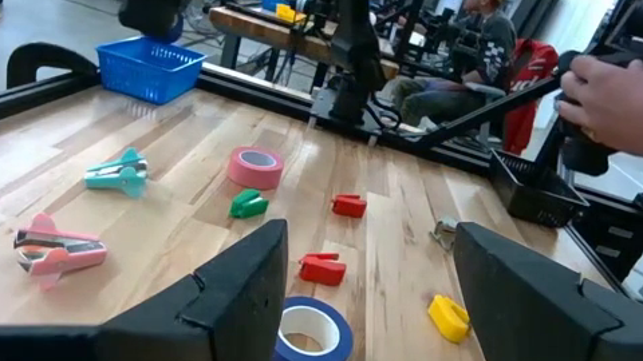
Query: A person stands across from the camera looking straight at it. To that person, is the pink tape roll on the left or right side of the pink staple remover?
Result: left
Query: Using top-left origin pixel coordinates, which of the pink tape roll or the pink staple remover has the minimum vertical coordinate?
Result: the pink tape roll
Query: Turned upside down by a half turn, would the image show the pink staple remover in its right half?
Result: yes
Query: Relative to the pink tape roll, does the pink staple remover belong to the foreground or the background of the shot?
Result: the foreground
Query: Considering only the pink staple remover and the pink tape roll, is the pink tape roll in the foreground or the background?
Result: the background
